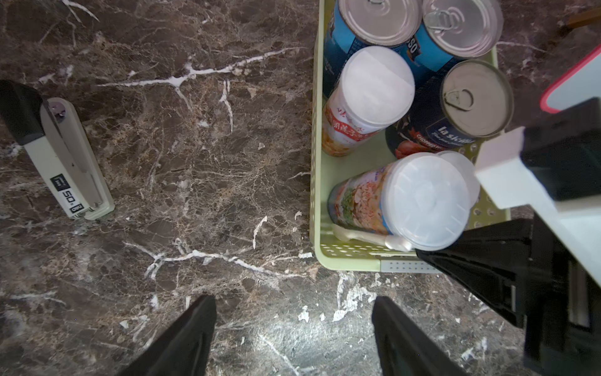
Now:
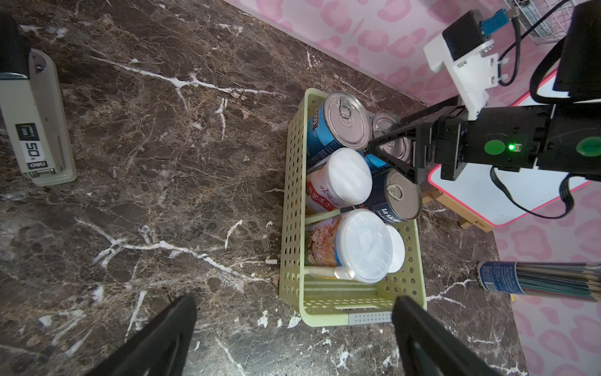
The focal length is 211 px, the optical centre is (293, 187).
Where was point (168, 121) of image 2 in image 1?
[175, 128]
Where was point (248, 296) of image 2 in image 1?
[285, 293]
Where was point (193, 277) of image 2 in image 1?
[228, 280]
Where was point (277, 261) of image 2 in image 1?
[312, 254]
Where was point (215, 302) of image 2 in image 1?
[252, 301]
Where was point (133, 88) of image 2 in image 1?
[138, 104]
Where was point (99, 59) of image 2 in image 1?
[103, 85]
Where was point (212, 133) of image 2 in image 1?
[220, 127]
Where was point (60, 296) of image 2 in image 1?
[129, 306]
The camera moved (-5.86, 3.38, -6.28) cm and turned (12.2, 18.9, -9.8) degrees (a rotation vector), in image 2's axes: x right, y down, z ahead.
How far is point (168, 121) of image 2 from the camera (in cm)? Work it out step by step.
In image 1: (175, 128)
Lens distortion: small
Corrected for the turn = (175, 128) rotated by (-12.2, -18.9, 9.8) degrees = (82, 135)
Shift in x = 82 − 168 = -86 px
Pixels from centre = 82 − 293 = -211 px
Depth = (focal length × move right − pixels from centre × move ahead) / shift = (211 × (-5.86) − (-211) × (-6.28)) / (-86) = (-1236.46 − 1325.08) / (-86) = -2561.54 / (-86) = 29.8 cm
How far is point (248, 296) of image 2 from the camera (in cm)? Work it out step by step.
In image 1: (285, 293)
Lens distortion: small, but non-square pixels can throw off triangulation
Depth by eye ≈ 28.0 cm
